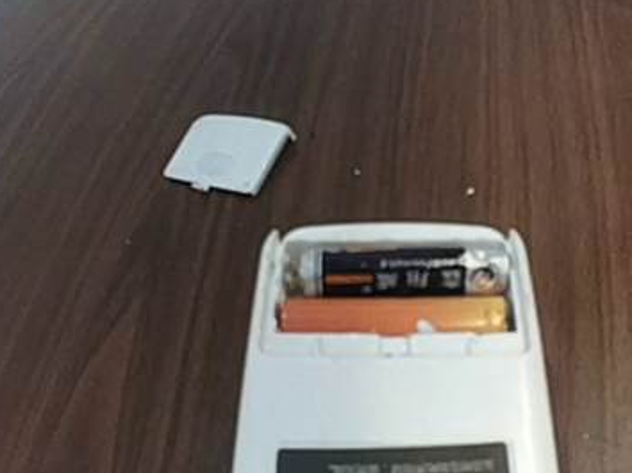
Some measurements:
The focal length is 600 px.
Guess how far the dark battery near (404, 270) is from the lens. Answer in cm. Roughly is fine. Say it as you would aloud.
Twelve centimetres.

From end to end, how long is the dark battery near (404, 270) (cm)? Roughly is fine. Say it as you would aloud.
Four centimetres.

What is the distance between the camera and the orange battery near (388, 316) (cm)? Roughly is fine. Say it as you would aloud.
Eleven centimetres.

